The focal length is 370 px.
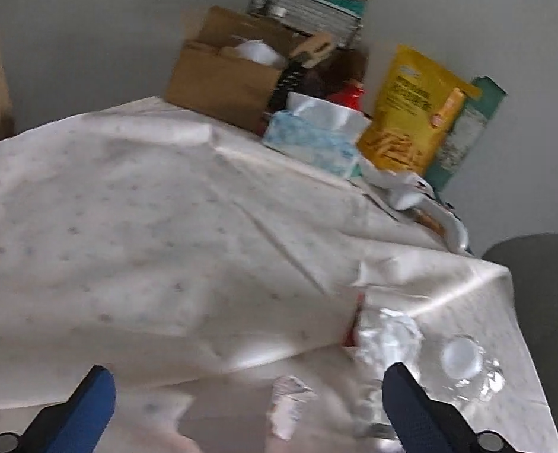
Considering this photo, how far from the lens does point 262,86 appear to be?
1.777 ft

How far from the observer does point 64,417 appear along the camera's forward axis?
0.070 m

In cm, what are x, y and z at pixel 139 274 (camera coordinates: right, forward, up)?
(-9.1, 22.5, -3.0)

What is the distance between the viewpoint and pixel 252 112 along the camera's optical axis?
1.832 ft

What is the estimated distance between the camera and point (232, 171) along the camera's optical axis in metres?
0.415

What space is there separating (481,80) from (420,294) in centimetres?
75.6

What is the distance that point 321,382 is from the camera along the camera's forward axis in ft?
0.719

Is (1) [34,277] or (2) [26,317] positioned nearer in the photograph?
(2) [26,317]

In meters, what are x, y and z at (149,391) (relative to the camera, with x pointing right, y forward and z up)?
(-0.065, 0.162, -0.082)

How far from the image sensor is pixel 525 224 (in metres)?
1.014

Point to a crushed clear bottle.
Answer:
[467, 363]

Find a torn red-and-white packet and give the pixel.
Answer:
(286, 411)

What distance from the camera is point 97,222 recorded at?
247 millimetres

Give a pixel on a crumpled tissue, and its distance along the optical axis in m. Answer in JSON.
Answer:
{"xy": [386, 341], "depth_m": 0.224}

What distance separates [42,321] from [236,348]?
11.4 centimetres

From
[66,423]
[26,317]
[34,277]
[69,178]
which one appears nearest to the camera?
[66,423]

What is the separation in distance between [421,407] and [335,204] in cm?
39.9

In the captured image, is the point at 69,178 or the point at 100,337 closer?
the point at 100,337

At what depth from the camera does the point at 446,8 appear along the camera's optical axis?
805 millimetres

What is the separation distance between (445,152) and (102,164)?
86.7cm
